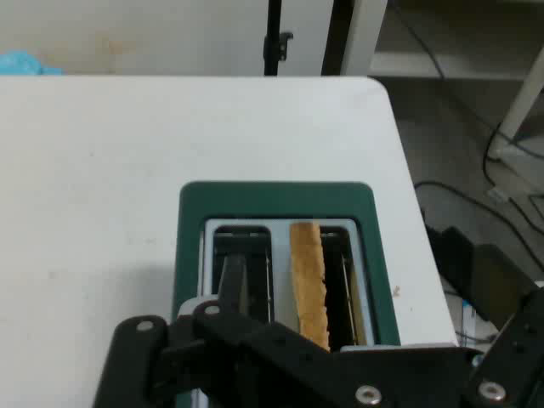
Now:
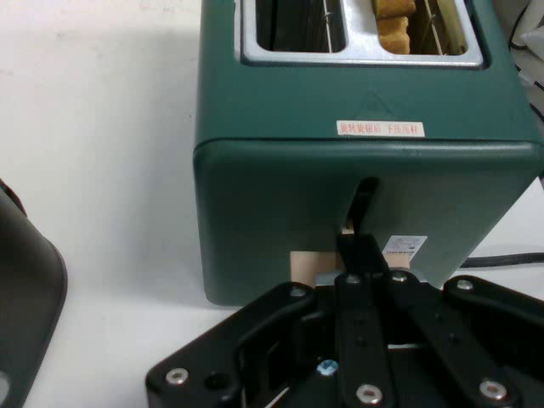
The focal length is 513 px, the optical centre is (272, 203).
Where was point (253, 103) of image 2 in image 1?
out of view
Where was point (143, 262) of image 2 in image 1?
out of view
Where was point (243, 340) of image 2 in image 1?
out of view
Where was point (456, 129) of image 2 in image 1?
out of view
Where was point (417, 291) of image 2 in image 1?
out of view
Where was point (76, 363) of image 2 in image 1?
out of view
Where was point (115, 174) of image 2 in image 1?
out of view
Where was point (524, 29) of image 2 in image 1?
[499, 141]
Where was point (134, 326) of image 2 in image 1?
out of view
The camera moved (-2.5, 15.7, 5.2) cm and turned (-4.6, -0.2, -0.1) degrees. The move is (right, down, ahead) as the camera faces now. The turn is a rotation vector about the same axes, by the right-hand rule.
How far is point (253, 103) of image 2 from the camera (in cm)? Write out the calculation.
Match in image 1: out of view, so can't triangulate
Depth: about 18.0 cm
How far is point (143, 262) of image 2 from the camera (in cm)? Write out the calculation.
Match in image 1: out of view, so can't triangulate
Depth: about 31.0 cm
